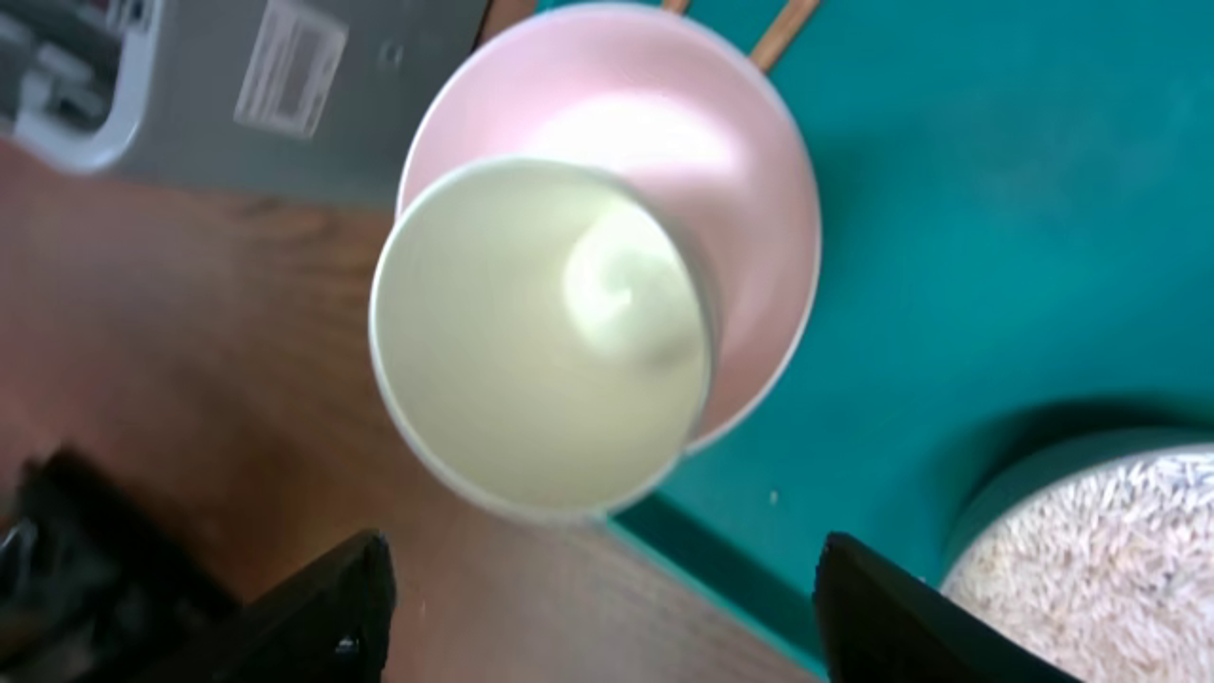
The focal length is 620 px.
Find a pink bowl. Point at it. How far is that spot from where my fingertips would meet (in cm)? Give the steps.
Where the fingertips would meet: pixel (600, 565), depth: about 9.5 cm
Pink bowl: pixel (769, 173), depth: about 14.4 cm
Ahead = object depth - fingertip depth = 14.4 - 9.5 = 4.9 cm
Right of the fingertips: about 4.0 cm
Down from the fingertips: about -7.4 cm
Straight-line distance = sqrt(ahead^2 + right^2 + down^2) = sqrt(4.9^2 + 4.0^2 + (-7.4)^2) = 9.7 cm
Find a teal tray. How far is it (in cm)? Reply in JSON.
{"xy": [1025, 211], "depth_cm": 16.5}
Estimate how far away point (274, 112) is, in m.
0.17
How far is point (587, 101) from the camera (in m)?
0.16
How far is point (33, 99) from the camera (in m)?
0.15
